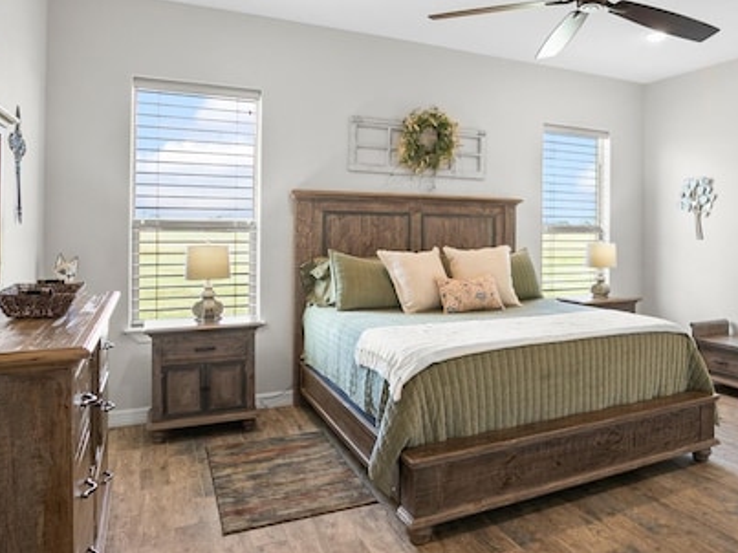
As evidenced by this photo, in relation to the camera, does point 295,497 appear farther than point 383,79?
No

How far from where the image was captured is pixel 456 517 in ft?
8.29

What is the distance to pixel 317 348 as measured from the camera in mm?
3941

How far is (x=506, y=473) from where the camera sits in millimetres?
2615

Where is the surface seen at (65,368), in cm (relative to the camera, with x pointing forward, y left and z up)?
(160, 74, -22)

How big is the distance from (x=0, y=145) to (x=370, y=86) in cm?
260

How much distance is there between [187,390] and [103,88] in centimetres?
198

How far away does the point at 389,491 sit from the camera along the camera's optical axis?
2553 mm

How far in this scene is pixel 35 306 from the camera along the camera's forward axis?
204 cm

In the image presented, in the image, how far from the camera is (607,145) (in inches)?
217

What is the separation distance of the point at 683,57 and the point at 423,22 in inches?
91.8

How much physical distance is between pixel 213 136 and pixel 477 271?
6.75 feet

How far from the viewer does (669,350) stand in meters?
3.08

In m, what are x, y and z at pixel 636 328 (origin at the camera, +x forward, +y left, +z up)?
(2.98, -1.41, -0.28)

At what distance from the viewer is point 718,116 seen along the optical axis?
4.80 m

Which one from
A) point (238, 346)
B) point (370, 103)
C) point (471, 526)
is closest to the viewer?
point (471, 526)

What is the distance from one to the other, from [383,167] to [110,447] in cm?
261

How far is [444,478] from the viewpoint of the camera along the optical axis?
2.50 metres

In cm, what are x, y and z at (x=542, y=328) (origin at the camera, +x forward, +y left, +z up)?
(295, -89, -27)

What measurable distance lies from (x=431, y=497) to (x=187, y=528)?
3.52 feet

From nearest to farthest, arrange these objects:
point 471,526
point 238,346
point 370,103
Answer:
point 471,526 < point 238,346 < point 370,103

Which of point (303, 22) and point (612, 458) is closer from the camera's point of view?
point (612, 458)
